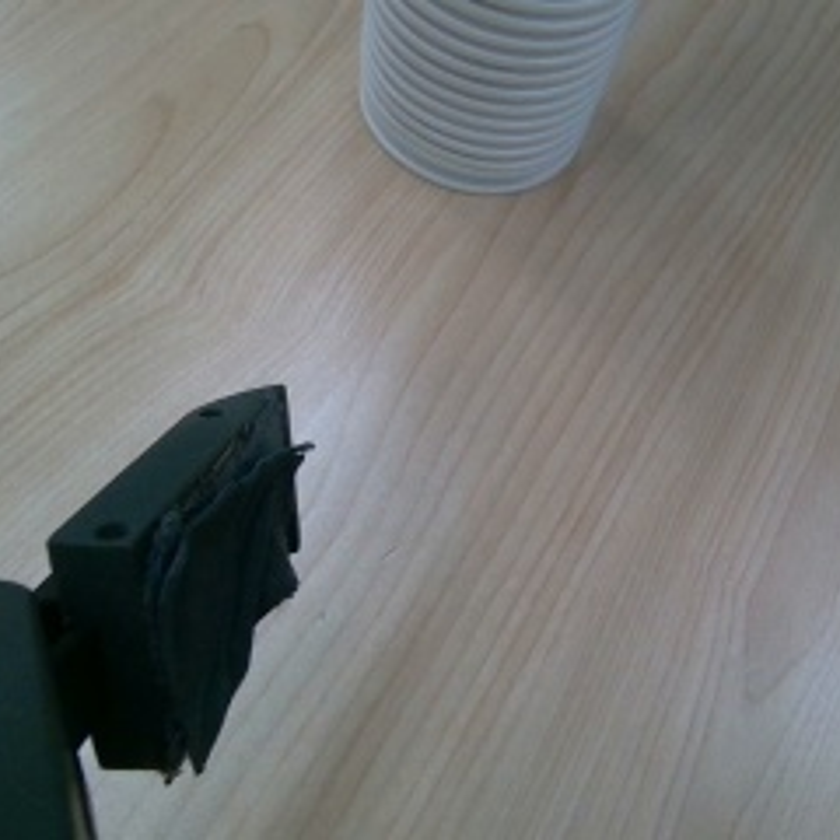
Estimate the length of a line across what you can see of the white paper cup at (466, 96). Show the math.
Physical size ≈ 6.9 cm
Opposite edges: (362, 96), (600, 96)
Size in the image = 600 - 362 = 238 px
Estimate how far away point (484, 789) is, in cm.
16.7
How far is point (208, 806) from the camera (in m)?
0.155
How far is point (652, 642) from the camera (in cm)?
18.7
